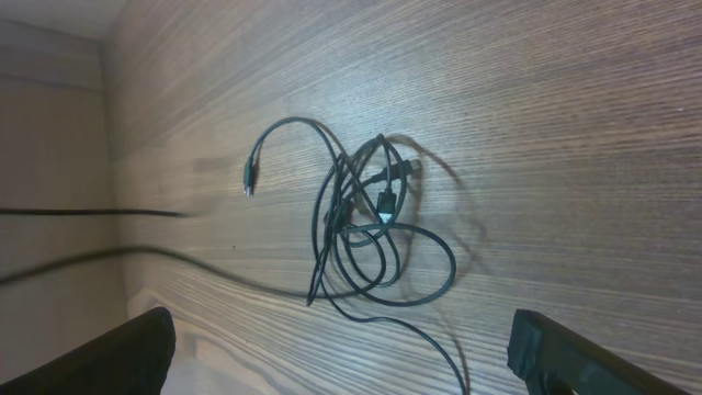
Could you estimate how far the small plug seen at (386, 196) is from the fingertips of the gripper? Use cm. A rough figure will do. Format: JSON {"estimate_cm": 22}
